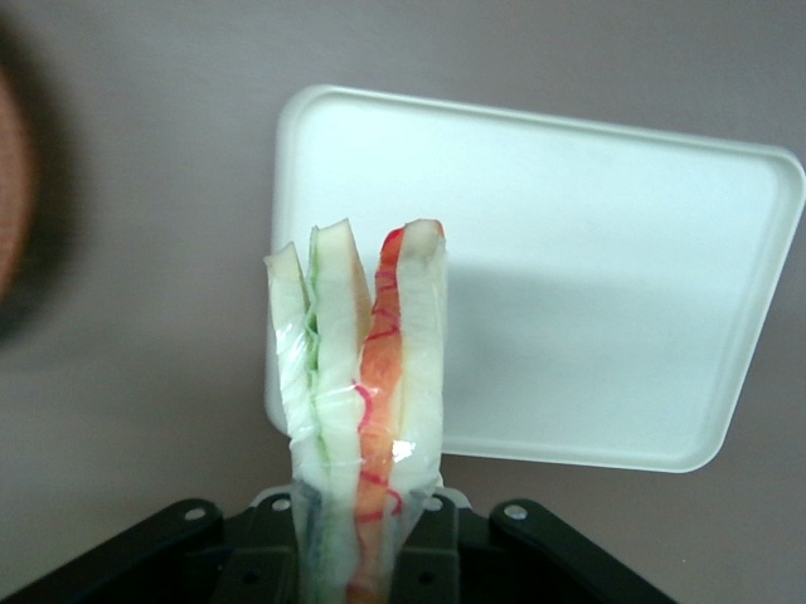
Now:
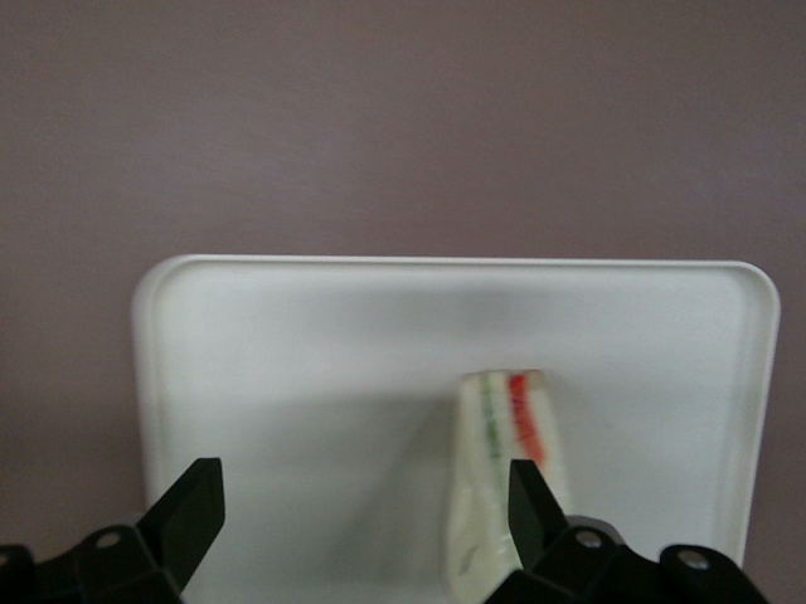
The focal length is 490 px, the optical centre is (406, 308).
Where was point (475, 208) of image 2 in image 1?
[564, 77]
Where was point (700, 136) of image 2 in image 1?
[770, 33]
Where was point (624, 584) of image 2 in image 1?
on the gripper
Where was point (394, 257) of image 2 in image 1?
[492, 111]
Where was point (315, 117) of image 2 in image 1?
out of view
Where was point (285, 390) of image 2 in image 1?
[388, 214]
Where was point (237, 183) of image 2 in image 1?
[374, 30]
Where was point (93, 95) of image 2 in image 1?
out of view
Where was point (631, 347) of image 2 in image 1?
[674, 216]
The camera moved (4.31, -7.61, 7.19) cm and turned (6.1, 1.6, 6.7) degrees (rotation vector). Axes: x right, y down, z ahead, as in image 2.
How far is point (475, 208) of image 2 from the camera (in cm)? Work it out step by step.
Same point in image 1: (564, 77)
Lens distortion: small
With the camera's turn undone = (564, 77) rotated by (-6.1, -1.6, -6.7) degrees = (519, 124)
Disparity in y = 124 − 208 = -84 px
Pixels from centre = 124 − 308 = -184 px
Depth = (focal length × move down − pixels from centre × move ahead) / disparity = (490 × (-7.61) − (-184) × 7.19) / (-84) = (-3728.9 − (-1322.96)) / (-84) = -2405.94 / (-84) = 28.6 cm
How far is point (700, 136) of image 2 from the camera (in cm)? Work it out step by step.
Same point in image 1: (770, 33)
Lens distortion: small
With the camera's turn undone = (770, 33) rotated by (-6.1, -1.6, -6.7) degrees = (701, 66)
Disparity in y = 66 − 136 = -70 px
Pixels from centre = 66 − 308 = -242 px
Depth = (focal length × move down − pixels from centre × move ahead) / disparity = (490 × (-7.61) − (-242) × 7.19) / (-70) = (-3728.9 − (-1739.98)) / (-70) = -1988.92 / (-70) = 28.4 cm
